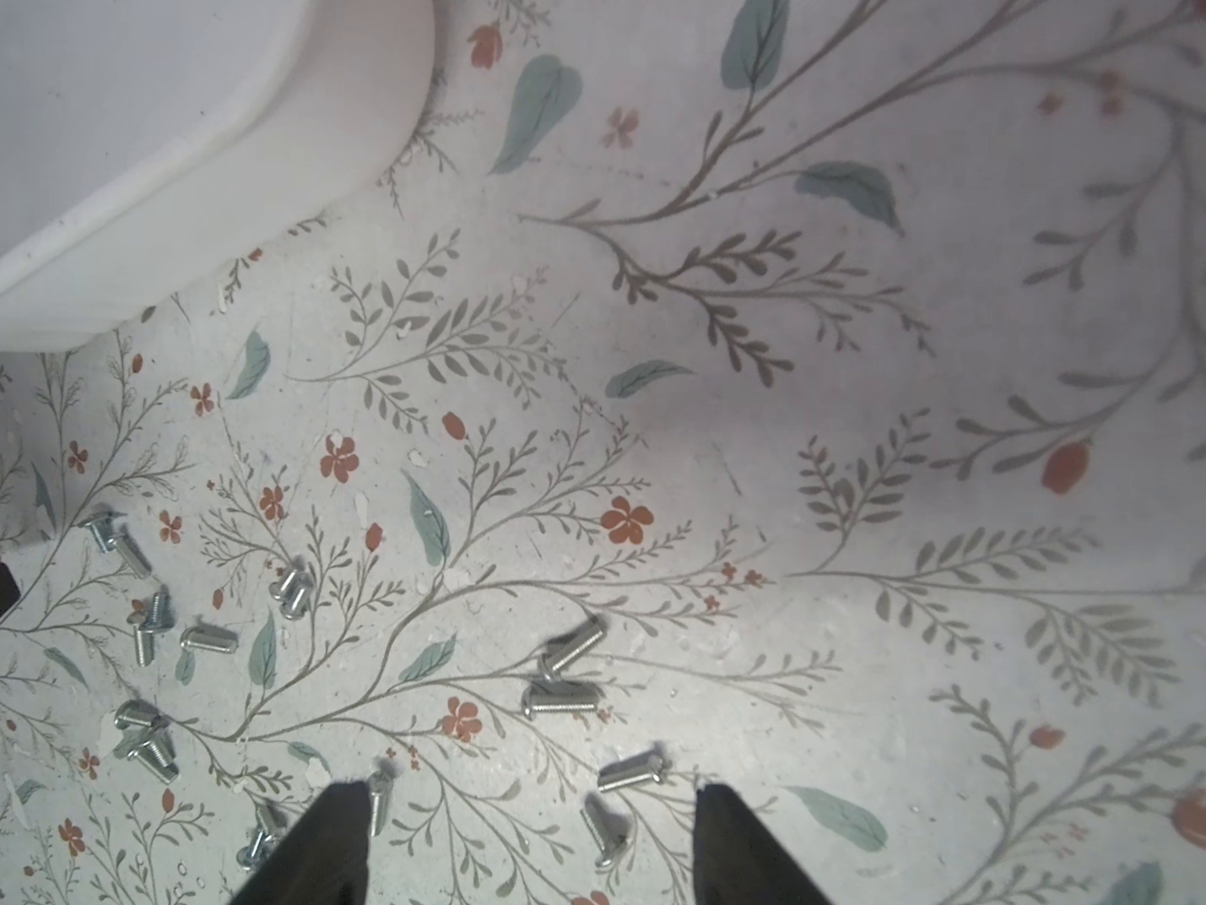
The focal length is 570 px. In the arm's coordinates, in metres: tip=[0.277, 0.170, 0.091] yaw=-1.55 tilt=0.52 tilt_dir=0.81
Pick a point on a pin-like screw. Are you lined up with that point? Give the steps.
Pin-like screw: at (547, 698)
Spot straight below the gripper: (634, 647)
Gap right in the picture ≈ -0.026 m
Gap up in the picture ≈ -0.018 m
Picture right, in the arm's axes = (cos(yaw), sin(yaw)) = (cos(-1.55), sin(-1.55)) = (0.021, -1.000)
Picture up, in the arm's axes = (-sin(yaw), cos(yaw)) = (1.000, 0.021)
Move = gap right × picture right + gap up × picture up = -0.026 × (0.021, -1.000) + (-0.018) × (1.000, 0.021) = (-0.019, 0.026) m
Target = tip + move = (0.277, 0.170) + (-0.019, 0.026) = (0.258, 0.196) m
Distance to move = √((-0.019)² + 0.026²) = 0.032 m
Lined up (within 0.02 m)? 0.032 ≥ 0.02, so no
